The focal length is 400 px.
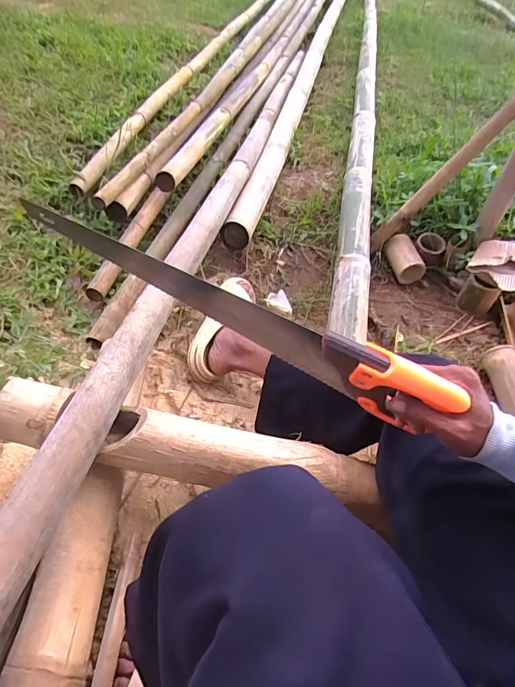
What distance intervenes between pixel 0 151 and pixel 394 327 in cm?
127.3

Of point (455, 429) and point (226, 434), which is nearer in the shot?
point (455, 429)

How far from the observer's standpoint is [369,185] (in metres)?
1.145

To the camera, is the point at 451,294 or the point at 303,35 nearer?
the point at 451,294

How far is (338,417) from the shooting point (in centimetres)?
72.3

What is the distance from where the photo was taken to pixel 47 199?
3.691 feet

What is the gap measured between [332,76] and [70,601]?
2.042 m

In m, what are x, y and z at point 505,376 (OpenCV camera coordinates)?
(0.527, 0.071, 0.858)

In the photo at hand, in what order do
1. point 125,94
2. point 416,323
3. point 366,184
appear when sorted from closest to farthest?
point 416,323, point 366,184, point 125,94

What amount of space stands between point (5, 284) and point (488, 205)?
3.832 feet

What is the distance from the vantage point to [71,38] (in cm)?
165.3

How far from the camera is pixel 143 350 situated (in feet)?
2.123

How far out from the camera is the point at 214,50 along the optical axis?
1.806 metres

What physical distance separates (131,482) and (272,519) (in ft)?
1.769

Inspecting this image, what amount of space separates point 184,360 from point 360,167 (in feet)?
2.609

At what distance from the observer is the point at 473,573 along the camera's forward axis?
404mm

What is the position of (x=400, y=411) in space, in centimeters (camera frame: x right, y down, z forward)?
(14.0, 6.7, 39.8)

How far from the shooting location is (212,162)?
1.287 m

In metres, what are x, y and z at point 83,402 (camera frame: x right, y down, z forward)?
(-0.232, 0.078, 0.539)

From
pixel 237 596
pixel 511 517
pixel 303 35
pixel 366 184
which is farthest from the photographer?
pixel 303 35

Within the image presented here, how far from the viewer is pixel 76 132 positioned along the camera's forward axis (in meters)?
1.293

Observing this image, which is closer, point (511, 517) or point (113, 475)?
point (511, 517)

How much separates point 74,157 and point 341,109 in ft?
3.313
